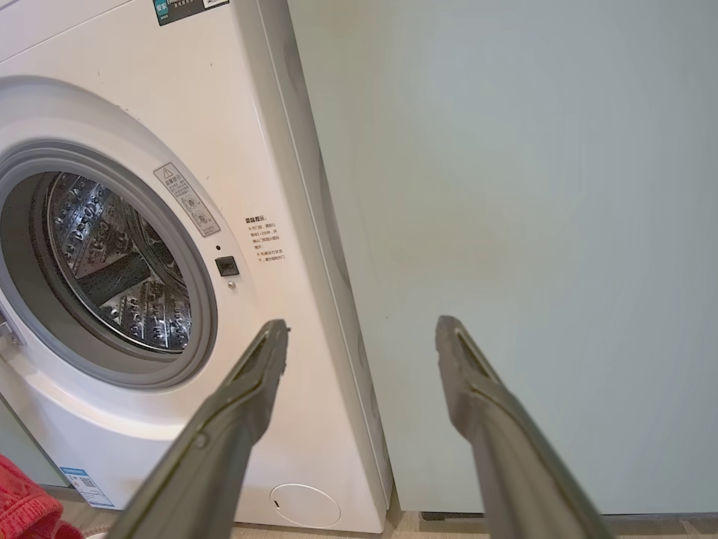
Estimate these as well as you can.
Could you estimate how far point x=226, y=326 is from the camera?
447 mm
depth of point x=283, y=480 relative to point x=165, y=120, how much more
201 mm
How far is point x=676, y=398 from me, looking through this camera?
377 mm
